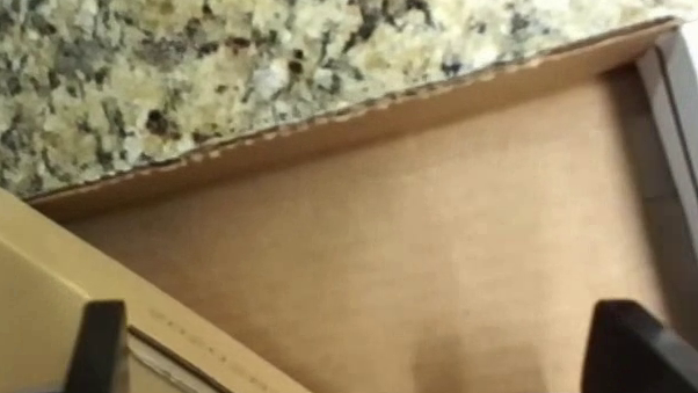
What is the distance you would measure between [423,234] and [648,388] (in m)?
0.104

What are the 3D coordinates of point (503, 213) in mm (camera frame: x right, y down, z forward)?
(41, 5, 242)

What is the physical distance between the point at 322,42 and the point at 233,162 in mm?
44

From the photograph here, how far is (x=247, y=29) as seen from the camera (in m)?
0.254

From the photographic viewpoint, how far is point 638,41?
0.698 feet

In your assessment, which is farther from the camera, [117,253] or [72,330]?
[117,253]

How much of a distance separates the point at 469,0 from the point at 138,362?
0.433ft

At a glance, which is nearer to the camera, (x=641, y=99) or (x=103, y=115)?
(x=641, y=99)

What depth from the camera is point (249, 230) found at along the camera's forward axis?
255mm

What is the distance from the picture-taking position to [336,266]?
25.1 centimetres

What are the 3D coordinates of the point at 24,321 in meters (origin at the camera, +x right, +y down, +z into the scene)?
(-0.081, 0.031, 0.202)

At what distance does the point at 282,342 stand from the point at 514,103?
9.4 centimetres

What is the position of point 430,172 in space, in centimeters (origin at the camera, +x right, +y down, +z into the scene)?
(2.2, -0.7, 24.5)

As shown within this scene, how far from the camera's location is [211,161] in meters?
0.237

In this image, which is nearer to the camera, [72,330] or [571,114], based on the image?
[72,330]

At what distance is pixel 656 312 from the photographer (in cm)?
23.7

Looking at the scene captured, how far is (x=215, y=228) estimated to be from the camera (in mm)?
256

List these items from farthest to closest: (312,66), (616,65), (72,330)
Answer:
(312,66) > (616,65) > (72,330)

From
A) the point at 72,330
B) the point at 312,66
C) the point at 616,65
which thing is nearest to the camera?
the point at 72,330

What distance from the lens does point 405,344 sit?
24.8cm

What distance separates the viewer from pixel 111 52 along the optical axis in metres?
0.262

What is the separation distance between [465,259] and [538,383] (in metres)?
0.039

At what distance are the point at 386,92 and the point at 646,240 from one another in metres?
0.079
